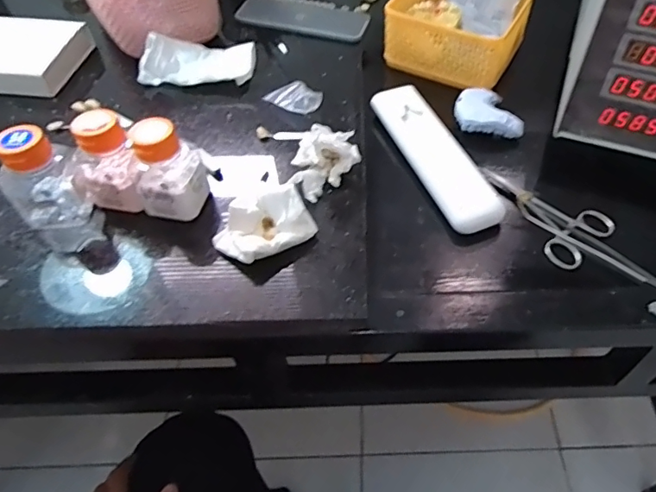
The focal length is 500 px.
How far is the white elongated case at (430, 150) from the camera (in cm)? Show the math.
Edges: (381, 91), (488, 228)
Physical span: about 15.8 cm
Span in the image = sqrt((488 - 381)^2 + (228 - 91)^2) = 174 px
Distance = focal length * physical span / span in the image = 500 * 15.8 / 174 = 45.4 cm
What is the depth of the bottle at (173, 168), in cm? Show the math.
Edges: (168, 119), (168, 219)
Physical span: about 7.3 cm
Span in the image = 219 - 119 = 100 px
Distance = focal length * physical span / span in the image = 500 * 7.3 / 100 = 36.5 cm
